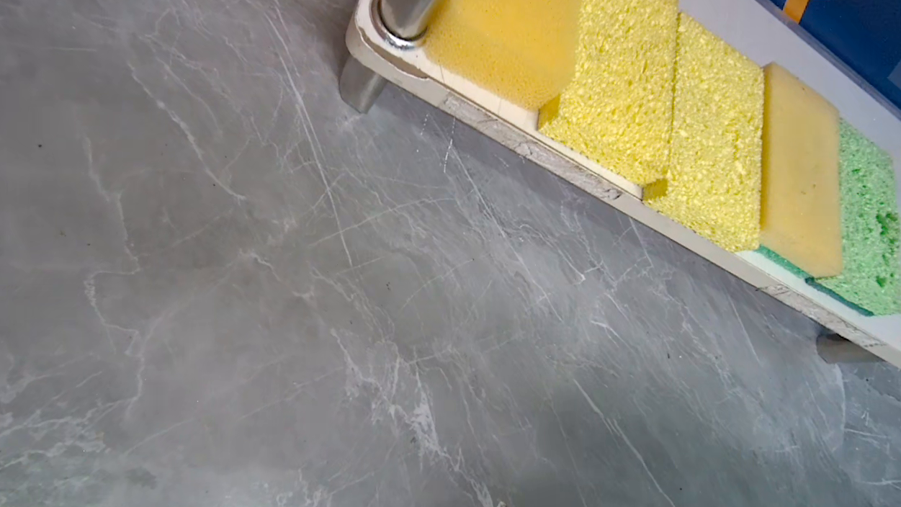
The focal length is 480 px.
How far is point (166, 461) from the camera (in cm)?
22.1
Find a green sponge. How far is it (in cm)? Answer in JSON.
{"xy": [866, 285], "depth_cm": 31.1}
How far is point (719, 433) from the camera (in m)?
0.357
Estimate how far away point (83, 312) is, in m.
0.219
